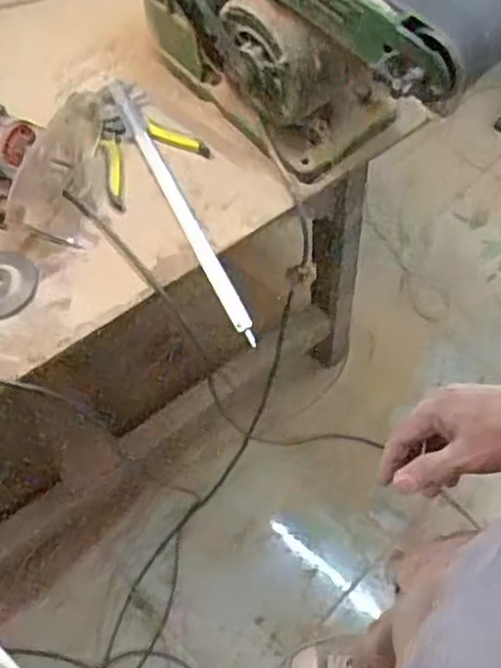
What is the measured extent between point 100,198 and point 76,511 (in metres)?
0.685

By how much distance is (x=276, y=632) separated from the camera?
1.288 metres

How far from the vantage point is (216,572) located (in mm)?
1400

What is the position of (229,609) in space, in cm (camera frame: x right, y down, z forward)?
(-3.9, 50.3, 133.4)

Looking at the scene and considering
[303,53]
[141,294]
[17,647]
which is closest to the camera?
[303,53]

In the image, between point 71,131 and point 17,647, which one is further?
point 17,647

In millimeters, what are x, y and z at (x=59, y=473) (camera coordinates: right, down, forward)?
(-344, 250, 1312)

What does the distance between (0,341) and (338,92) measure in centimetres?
45.6

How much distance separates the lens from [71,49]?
0.983 meters

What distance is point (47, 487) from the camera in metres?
1.304

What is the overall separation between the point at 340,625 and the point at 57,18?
42.58 inches

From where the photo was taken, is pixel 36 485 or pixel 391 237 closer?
pixel 36 485

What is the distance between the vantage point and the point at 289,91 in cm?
80.7

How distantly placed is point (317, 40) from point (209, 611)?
3.297ft

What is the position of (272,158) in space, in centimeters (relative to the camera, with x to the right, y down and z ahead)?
(2.6, -21.1, 88.4)

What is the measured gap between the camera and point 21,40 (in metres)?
1.008

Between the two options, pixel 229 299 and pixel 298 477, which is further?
pixel 298 477

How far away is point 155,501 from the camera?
4.544 feet

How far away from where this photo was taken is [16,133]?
0.833 metres

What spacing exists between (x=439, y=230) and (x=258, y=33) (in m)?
1.018

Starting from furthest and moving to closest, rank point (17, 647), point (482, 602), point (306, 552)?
point (306, 552), point (17, 647), point (482, 602)

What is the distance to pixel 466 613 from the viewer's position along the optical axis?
1.431 feet

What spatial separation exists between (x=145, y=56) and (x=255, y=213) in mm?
285
